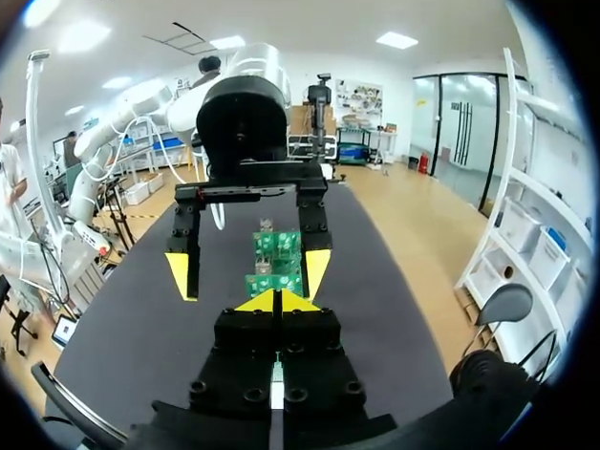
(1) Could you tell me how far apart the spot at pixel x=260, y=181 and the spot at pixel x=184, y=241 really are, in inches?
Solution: 3.1
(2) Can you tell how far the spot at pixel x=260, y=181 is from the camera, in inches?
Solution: 6.4
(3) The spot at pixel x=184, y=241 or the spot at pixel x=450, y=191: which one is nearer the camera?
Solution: spot at pixel x=184, y=241
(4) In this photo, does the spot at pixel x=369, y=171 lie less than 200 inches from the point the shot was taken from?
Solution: yes
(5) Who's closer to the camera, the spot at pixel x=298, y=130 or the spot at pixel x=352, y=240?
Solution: spot at pixel x=352, y=240
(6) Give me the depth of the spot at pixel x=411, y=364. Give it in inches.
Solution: 8.5
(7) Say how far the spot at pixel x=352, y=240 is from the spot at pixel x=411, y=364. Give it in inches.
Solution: 12.9
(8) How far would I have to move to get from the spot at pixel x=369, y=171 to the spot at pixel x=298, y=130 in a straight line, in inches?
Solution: 57.2
